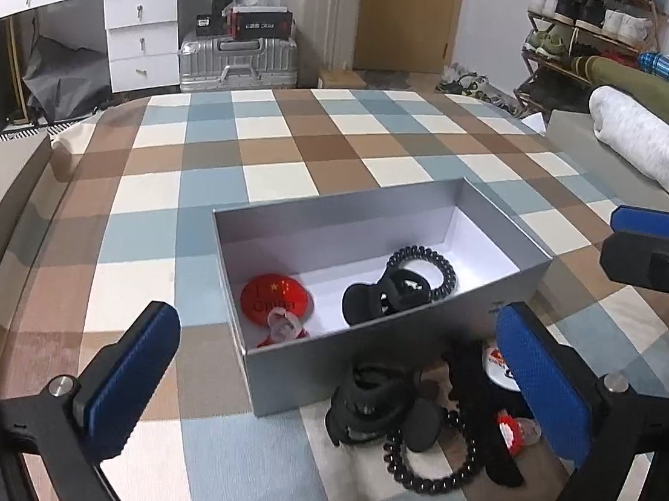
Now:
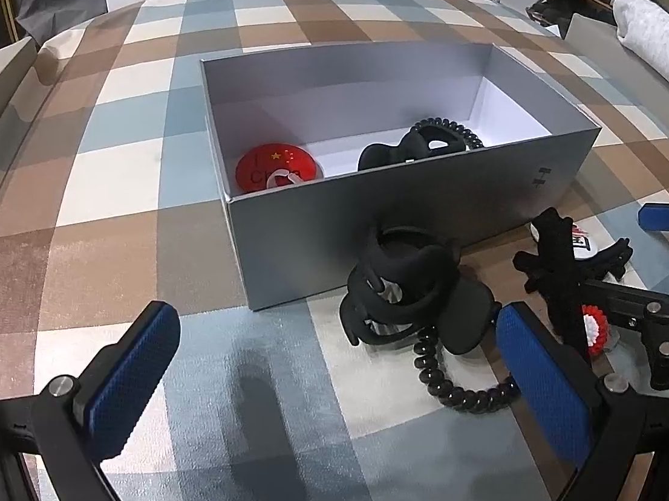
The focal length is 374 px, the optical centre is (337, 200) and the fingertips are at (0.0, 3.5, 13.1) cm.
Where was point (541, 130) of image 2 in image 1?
[503, 258]
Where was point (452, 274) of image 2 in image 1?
[411, 396]
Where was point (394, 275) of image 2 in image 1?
[366, 401]
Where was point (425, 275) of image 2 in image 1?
[390, 400]
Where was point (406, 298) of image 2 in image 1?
[375, 414]
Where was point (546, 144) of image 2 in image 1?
[499, 284]
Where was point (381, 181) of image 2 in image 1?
[358, 333]
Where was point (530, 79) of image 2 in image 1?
[495, 214]
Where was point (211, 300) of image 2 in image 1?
[223, 407]
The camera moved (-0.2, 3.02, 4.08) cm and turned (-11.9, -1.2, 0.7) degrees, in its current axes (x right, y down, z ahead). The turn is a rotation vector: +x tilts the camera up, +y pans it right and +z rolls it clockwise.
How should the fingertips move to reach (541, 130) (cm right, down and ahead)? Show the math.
Same point in image 1: (503, 258)
Lens distortion: too large to triangulate
Depth ≈ 19.5 cm
Right of the camera ≈ 12.1 cm
Down from the camera ≈ -4.2 cm
Offset = (right, down, depth) - fingertips = (12.1, -4.2, 19.5) - (0.0, 3.5, 13.1) = (12.1, -7.7, 6.4) cm
If I closed now, would that point be between the fingertips? no
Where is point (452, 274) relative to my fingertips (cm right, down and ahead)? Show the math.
Same point in image 1: (411, 396)
Lens distortion: too large to triangulate
Depth ≈ 12.3 cm
Right of the camera ≈ 4.0 cm
Down from the camera ≈ 2.5 cm
Offset = (right, down, depth) - fingertips = (4.0, 2.5, 12.3) - (0.0, 3.5, 13.1) = (4.0, -1.0, -0.8) cm
If I closed now, would that point be between the fingertips? maybe
